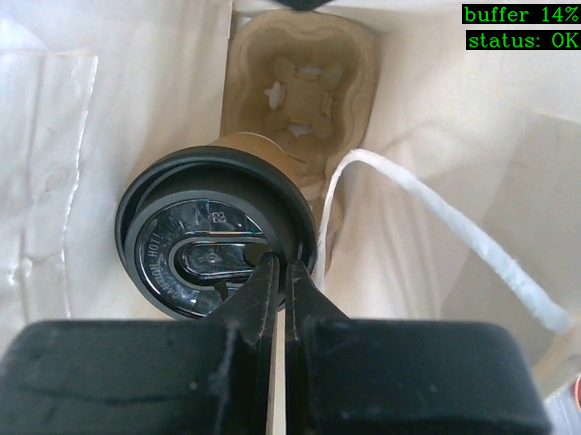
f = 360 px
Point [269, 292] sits 9.6 cm from the camera.
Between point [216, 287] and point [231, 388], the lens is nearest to point [231, 388].
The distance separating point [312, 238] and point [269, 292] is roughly 5.6 cm.
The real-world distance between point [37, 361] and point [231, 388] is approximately 1.9 cm.
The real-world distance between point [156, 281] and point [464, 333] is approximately 13.7 cm.
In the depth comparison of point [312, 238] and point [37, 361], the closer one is point [37, 361].
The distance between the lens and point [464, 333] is 3.4 cm.
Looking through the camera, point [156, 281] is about 14.8 cm away.
